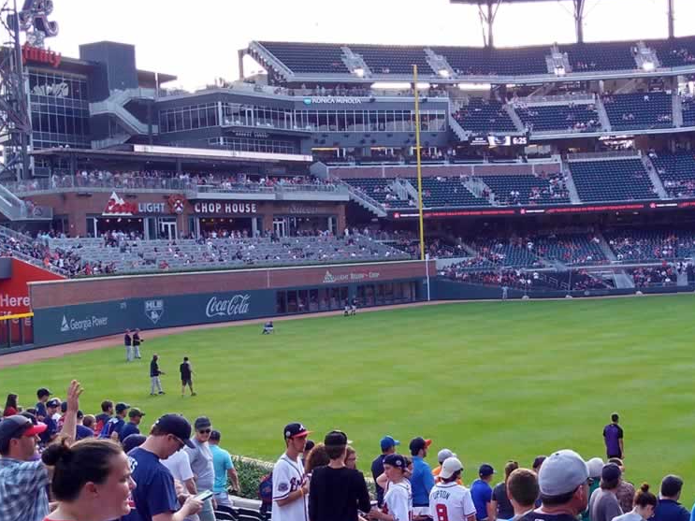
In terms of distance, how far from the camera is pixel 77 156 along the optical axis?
69.2 meters

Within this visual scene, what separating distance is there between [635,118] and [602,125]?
249 cm

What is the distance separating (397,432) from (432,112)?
197 feet

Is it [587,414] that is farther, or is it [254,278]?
[254,278]

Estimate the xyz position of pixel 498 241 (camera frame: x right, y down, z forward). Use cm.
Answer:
(1160, -142, 7623)

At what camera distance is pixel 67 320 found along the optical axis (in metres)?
46.3

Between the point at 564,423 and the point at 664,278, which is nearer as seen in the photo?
the point at 564,423

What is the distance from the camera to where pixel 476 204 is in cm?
7314

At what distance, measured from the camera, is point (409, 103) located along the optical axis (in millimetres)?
78691

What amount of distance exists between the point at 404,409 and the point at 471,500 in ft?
42.1

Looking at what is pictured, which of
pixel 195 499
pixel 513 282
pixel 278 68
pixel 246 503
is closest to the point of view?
pixel 195 499

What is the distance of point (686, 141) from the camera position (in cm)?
7570

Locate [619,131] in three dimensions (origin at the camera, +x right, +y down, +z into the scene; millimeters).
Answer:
(20598, -9745, 74941)

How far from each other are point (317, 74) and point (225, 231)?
642 inches

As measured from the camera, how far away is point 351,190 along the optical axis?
75.6m

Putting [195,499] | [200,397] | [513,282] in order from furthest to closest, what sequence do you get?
1. [513,282]
2. [200,397]
3. [195,499]

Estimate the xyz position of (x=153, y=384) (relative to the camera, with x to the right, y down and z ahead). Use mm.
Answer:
(-5485, 3553, 28550)

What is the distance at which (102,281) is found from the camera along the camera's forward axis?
48.6 metres

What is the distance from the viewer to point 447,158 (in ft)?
259

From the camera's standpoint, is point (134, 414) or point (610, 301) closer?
point (134, 414)

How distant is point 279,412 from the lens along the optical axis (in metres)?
25.0

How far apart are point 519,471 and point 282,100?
238 ft

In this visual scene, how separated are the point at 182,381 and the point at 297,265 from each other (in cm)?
3218
